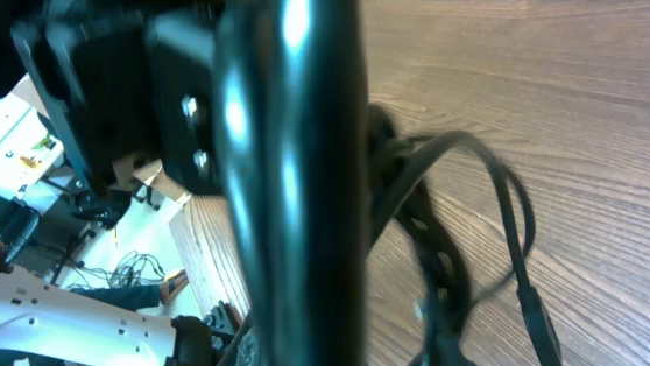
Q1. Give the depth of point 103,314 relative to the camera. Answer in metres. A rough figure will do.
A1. 0.39 m

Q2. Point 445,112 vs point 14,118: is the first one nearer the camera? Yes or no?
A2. yes

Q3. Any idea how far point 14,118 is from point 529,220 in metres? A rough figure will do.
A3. 3.78 m

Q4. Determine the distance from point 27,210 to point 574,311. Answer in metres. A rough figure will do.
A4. 4.00 m

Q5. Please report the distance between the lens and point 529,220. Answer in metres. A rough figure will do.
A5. 0.46 m

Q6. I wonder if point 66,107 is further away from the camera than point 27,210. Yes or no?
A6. no

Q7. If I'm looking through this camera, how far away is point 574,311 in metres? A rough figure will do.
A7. 0.38 m

